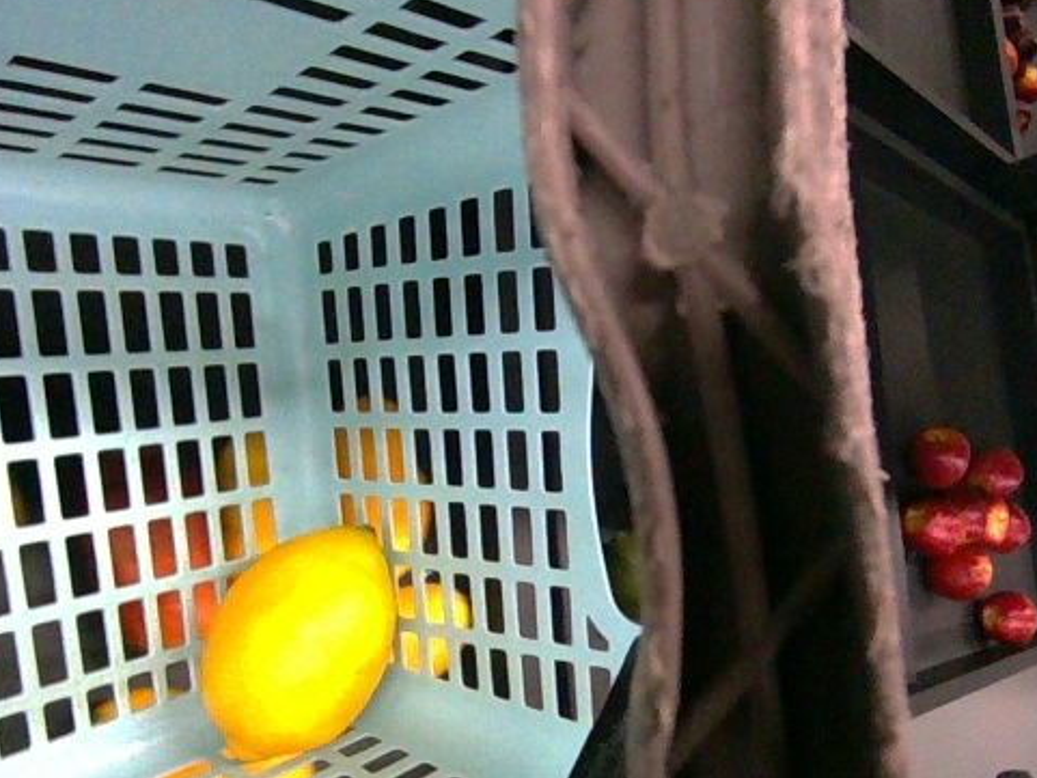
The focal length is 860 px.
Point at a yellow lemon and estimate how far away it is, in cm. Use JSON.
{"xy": [300, 641], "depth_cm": 30.2}
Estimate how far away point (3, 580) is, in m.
0.269
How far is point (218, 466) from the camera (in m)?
0.315
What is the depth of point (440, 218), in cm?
29.1
